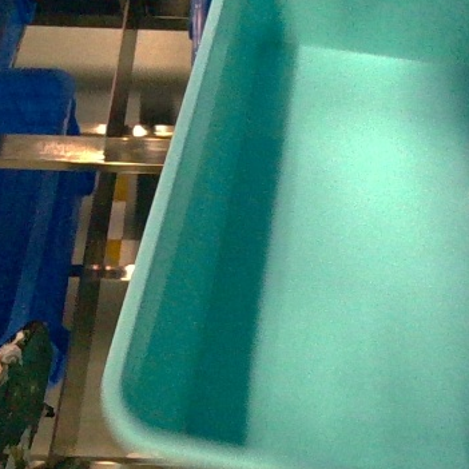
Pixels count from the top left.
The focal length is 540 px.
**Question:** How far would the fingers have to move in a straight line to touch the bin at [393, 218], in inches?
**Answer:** 6.7 inches

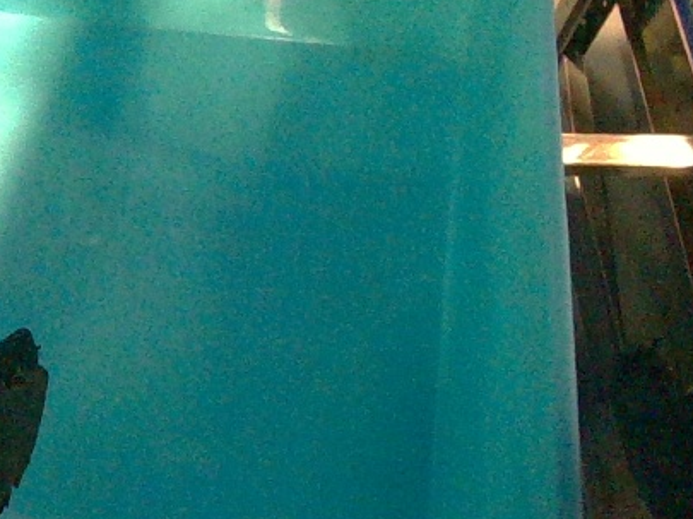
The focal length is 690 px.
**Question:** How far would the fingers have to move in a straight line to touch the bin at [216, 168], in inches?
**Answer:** 7.8 inches

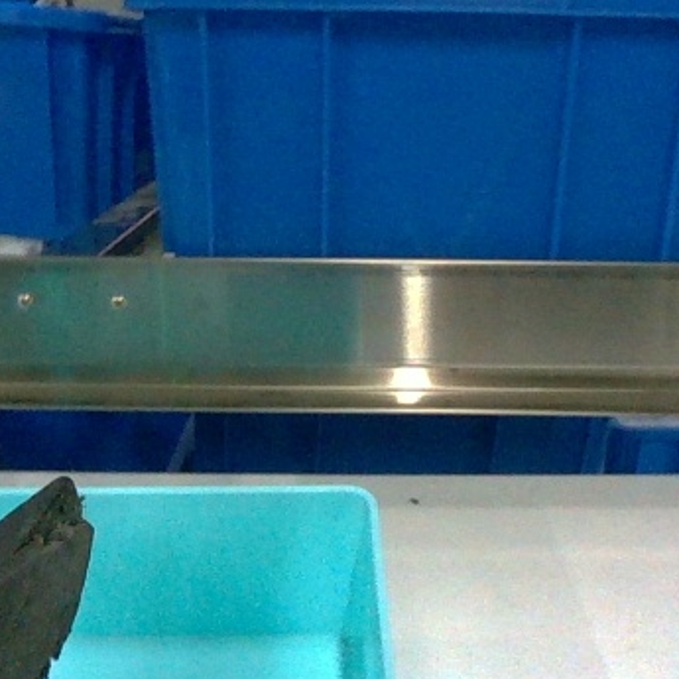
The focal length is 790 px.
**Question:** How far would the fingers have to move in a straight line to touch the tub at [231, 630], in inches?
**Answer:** 14.4 inches

